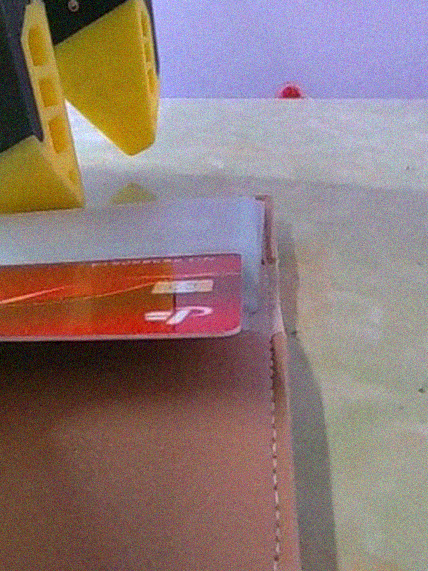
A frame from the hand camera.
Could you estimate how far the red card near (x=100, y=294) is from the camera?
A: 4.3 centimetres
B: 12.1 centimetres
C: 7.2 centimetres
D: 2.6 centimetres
B
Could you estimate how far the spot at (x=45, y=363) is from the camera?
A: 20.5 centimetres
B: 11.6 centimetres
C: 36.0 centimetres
B
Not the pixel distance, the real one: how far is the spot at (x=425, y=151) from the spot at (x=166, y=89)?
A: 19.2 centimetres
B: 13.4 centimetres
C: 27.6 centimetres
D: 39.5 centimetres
D
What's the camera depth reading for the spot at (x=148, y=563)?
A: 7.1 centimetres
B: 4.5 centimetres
A
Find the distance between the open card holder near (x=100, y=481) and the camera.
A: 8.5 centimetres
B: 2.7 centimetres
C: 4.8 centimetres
A
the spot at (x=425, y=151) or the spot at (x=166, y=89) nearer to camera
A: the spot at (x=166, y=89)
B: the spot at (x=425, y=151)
B
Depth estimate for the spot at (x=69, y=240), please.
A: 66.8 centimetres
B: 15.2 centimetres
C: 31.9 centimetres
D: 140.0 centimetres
B
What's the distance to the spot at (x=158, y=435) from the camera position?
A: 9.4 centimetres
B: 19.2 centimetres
A
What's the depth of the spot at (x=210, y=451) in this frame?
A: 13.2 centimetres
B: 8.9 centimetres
B
